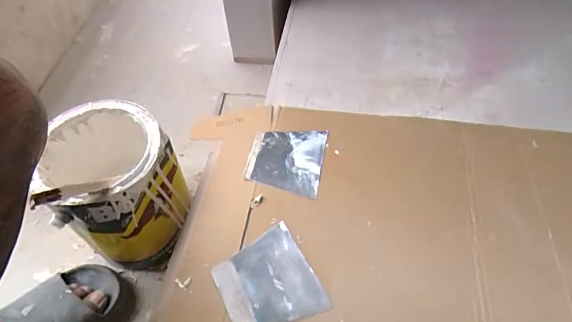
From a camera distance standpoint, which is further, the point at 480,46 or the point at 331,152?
the point at 480,46

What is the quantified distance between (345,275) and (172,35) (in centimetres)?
80.8

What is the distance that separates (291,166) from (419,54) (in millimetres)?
330

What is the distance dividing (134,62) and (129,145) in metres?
0.43

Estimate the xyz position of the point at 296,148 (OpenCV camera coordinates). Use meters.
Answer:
(0.015, -0.017, 0.533)

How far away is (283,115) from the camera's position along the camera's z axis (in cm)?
57.3

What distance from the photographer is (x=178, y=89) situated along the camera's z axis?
846mm

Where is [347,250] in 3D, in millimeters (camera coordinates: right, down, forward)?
(71, 104, 446)

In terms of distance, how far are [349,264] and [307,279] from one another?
0.05 meters

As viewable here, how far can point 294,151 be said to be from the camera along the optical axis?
1.747 feet

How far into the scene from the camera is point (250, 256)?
1.454 ft

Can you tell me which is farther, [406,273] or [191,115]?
[191,115]

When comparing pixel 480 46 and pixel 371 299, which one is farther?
pixel 480 46

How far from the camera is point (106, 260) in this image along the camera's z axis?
58.8 centimetres

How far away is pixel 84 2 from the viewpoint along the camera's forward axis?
1.00 meters

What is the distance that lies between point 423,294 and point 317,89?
0.34 meters

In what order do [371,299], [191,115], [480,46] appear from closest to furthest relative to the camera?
1. [371,299]
2. [480,46]
3. [191,115]

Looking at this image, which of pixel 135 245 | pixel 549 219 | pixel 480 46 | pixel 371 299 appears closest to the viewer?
pixel 371 299

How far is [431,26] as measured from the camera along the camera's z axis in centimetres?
72.9

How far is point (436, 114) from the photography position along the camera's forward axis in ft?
1.88

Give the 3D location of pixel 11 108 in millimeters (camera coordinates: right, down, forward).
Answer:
(-196, -37, 273)

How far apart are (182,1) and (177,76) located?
1.112 ft

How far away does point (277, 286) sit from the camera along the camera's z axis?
423 mm
